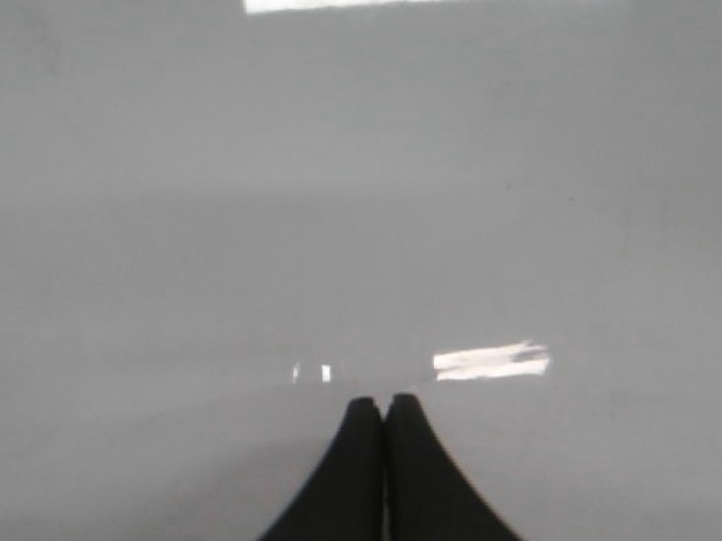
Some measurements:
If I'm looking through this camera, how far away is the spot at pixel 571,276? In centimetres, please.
15.0 centimetres

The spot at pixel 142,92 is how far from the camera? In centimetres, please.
15.7 centimetres

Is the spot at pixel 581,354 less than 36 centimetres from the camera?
Yep

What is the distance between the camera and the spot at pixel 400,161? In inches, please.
6.0 inches

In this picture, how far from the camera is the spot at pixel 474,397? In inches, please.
5.9 inches

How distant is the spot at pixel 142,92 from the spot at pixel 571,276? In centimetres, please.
11.0 centimetres

